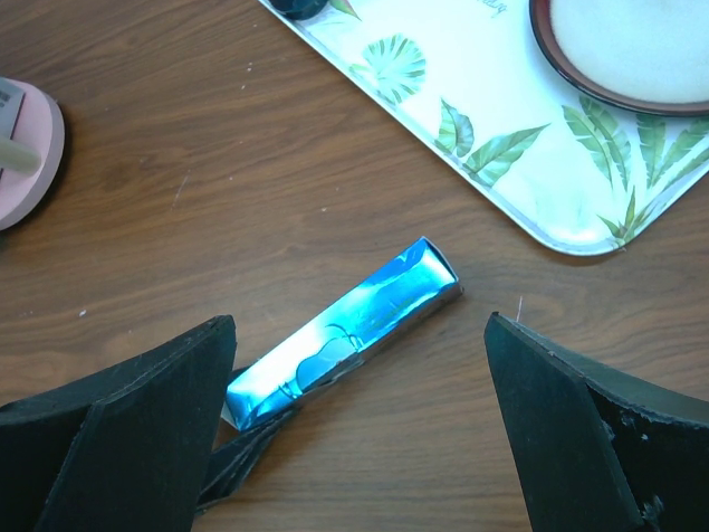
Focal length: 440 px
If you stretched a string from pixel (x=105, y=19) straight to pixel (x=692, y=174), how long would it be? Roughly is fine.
approx. 63 centimeters

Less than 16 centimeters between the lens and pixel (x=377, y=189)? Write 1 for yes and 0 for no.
0

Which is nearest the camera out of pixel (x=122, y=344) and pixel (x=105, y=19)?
pixel (x=122, y=344)

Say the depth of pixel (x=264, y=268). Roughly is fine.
approx. 39 centimeters

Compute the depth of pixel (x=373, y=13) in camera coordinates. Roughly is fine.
approx. 40 centimeters

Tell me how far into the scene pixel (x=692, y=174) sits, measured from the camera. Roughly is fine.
approx. 28 centimeters

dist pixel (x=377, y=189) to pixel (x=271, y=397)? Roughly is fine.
approx. 18 centimeters

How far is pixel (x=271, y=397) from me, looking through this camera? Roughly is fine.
approx. 31 centimeters

